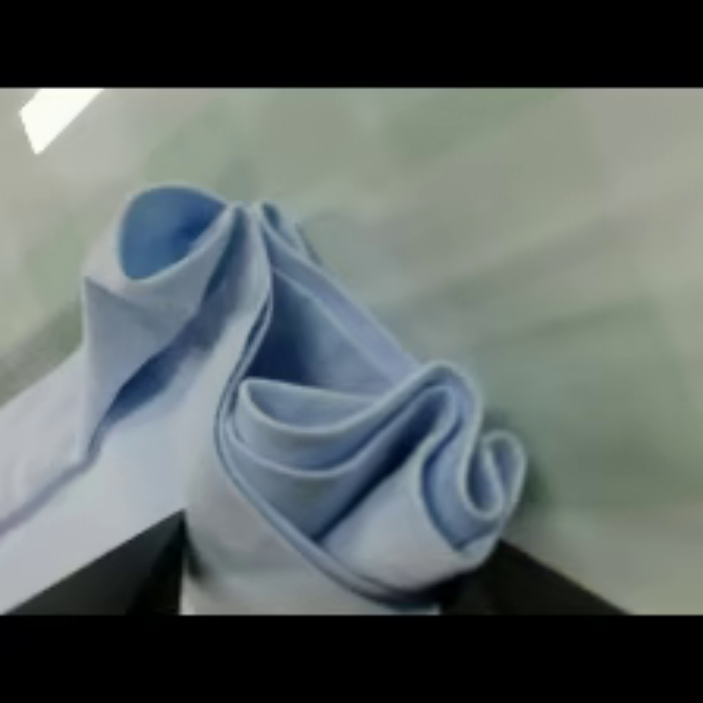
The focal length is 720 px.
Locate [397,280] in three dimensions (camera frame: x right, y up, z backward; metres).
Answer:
(0.022, 0.027, -0.175)

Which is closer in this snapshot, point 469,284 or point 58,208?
point 469,284

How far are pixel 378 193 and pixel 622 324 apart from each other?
0.06 meters

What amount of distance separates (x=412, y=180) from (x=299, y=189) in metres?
0.03

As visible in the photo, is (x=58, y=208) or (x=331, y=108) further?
(x=58, y=208)

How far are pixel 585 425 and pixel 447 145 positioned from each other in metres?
0.07

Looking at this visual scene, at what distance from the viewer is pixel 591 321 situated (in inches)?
5.78

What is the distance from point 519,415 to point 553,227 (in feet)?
0.14

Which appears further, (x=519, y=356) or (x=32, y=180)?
(x=32, y=180)

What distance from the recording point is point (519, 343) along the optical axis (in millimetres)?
160

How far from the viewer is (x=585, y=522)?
161 millimetres

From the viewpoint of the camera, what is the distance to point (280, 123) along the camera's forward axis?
0.18 metres

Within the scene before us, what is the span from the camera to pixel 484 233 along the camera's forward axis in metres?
0.16

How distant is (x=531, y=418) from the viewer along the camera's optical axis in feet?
0.53

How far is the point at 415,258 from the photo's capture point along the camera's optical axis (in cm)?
16.9

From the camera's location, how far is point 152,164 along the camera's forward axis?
0.707ft

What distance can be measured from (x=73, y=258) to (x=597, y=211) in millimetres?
177

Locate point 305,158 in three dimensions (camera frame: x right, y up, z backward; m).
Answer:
(0.000, 0.059, -0.181)

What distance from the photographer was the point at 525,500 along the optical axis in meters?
0.17

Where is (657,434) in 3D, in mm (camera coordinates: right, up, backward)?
(71, -9, -146)

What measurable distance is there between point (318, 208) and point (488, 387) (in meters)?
0.06
